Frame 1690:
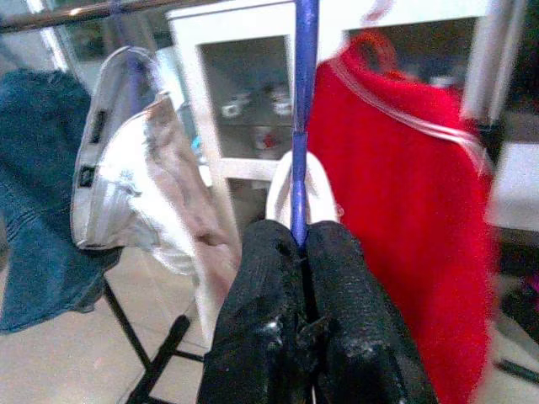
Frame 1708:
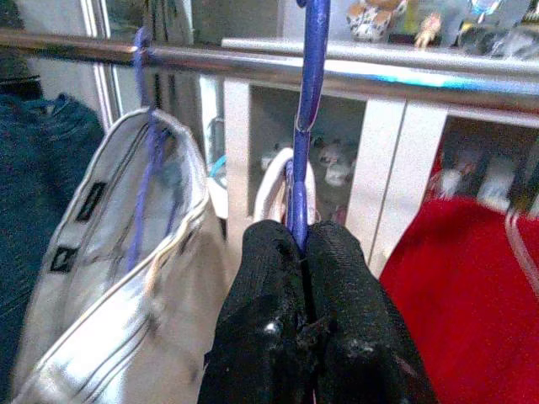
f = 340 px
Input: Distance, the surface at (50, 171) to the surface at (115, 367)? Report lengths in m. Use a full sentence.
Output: The distance separating the surface at (50, 171) and the surface at (115, 367) is roughly 0.29 m.
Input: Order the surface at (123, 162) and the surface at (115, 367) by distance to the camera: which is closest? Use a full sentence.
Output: From the camera's viewpoint, the closer of the surface at (123, 162) and the surface at (115, 367) is the surface at (115, 367).
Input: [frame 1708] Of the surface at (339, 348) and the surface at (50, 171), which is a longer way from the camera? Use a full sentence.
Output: Of the surface at (339, 348) and the surface at (50, 171), the more distant from the viewpoint is the surface at (50, 171).
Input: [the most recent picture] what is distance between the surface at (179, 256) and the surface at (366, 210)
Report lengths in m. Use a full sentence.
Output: The estimated distance from the surface at (366, 210) to the surface at (179, 256) is 0.47 m.
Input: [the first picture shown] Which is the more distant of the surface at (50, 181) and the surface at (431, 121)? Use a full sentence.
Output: Of the two, the surface at (50, 181) and the surface at (431, 121), the farther is the surface at (50, 181).
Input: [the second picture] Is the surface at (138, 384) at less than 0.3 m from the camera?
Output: yes
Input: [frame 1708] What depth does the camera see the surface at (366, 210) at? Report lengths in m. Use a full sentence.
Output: The camera is separated from the surface at (366, 210) by 0.63 m.
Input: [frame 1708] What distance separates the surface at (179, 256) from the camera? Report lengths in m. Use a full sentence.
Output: The camera's distance to the surface at (179, 256) comes out to 0.22 m.
